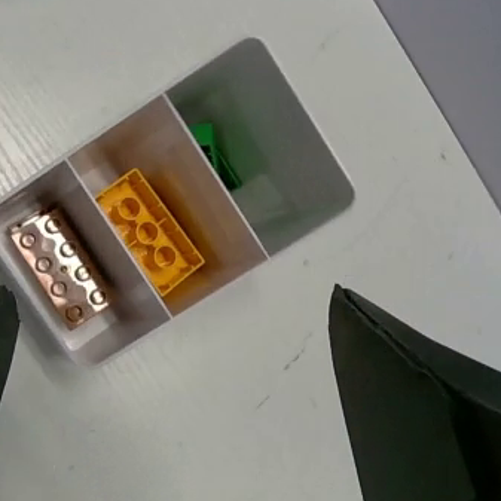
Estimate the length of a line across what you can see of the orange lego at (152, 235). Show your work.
Real span ≈ 6.4 cm
Edge pixels: (115, 183), (183, 279)
Apparent span = √((183 - 115)² + (279 - 183)²) = 118 px
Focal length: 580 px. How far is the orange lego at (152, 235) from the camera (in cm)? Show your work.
Distance from the camera = focal length · real span / apparent span = 580 · 6.4 / 118 = 31.5 cm
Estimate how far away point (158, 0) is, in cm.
39.9
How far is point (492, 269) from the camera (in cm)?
47.4
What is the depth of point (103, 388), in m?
0.356
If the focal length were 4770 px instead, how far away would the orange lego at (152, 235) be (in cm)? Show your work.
Distance from the camera = focal length · real span / apparent span = 4770 · 6.4 / 118 = 258.7 cm
